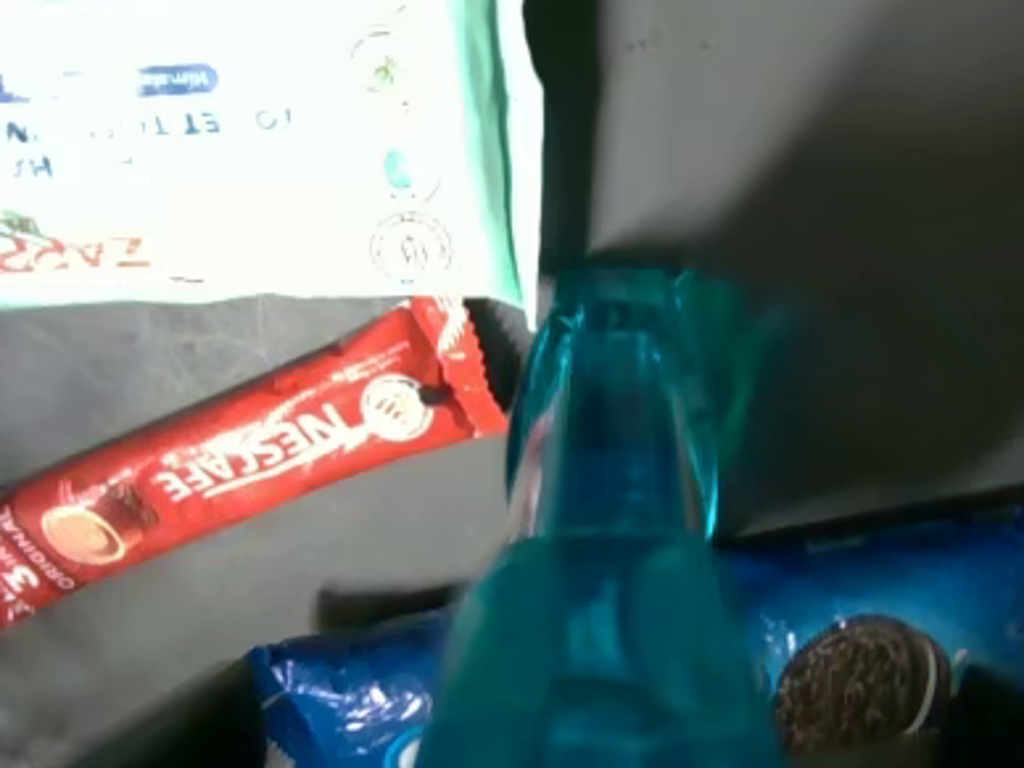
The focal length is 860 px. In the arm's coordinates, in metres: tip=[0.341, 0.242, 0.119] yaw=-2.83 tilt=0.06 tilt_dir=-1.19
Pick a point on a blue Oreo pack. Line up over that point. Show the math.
Blue Oreo pack: pixel (893, 605)
Spot straight below the gripper: (596, 387)
Offset right in the picture ≈ 0.064 m
Offset up in the picture ≈ -0.042 m
Picture right, in the arm's axes = (cos(yaw), sin(yaw)) = (cos(-2.83), sin(-2.83)) = (-0.952, -0.307)
Picture up, in the arm's axes = (-sin(yaw), cos(yaw)) = (0.307, -0.952)
Move = offset right × picture right + offset up × picture up = 0.064 × (-0.952, -0.307) + (-0.042) × (0.307, -0.952) = (-0.074, 0.020) m
Target = tip + move = (0.341, 0.242) + (-0.074, 0.020) = (0.267, 0.262) m
Length of the move = √((-0.074)² + 0.020²) = 0.077 m
Already lined up (within 0.02 m)? 0.077 ≥ 0.02, so no
